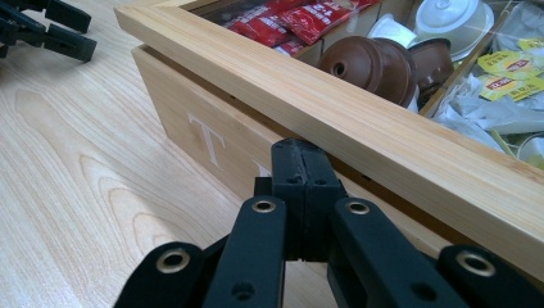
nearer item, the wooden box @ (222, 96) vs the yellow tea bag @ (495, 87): The wooden box.
